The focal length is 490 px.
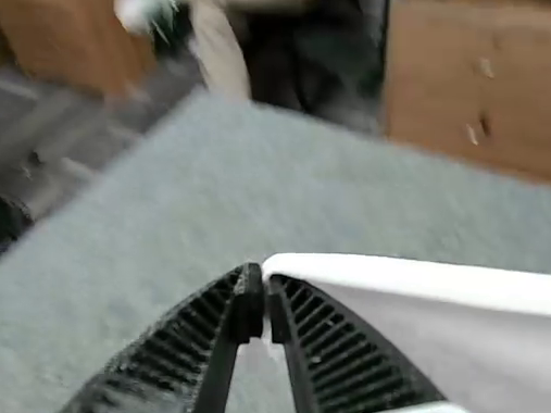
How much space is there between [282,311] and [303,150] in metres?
0.52

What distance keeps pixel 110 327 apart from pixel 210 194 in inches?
7.49

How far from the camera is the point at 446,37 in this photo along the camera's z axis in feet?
3.19

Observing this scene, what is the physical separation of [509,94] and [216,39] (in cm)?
74.7

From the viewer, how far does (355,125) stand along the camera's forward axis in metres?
1.60

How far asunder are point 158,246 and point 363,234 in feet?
0.73

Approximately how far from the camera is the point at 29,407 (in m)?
0.44

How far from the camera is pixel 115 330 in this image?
1.569 feet

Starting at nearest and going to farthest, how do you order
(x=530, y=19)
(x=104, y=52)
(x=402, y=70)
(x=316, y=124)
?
(x=316, y=124) < (x=530, y=19) < (x=402, y=70) < (x=104, y=52)

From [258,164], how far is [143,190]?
14.6 cm

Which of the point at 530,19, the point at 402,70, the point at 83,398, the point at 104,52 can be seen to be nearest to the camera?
the point at 83,398

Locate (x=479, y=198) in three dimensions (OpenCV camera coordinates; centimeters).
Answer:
(21.5, -0.9, 51.8)

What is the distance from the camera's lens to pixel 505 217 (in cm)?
49.6

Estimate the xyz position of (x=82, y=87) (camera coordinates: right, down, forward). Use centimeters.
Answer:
(-81.9, -50.4, 210.0)

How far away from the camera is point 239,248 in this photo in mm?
525

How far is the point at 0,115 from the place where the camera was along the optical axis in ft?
6.72

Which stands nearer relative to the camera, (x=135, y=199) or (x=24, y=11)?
(x=135, y=199)

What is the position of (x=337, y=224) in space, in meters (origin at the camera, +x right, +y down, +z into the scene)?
(0.066, 0.019, 0.526)

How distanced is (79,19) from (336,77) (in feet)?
3.12

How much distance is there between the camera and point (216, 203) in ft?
1.90

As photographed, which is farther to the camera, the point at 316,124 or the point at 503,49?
the point at 503,49

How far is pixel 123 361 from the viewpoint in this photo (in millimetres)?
92

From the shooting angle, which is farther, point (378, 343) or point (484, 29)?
point (484, 29)
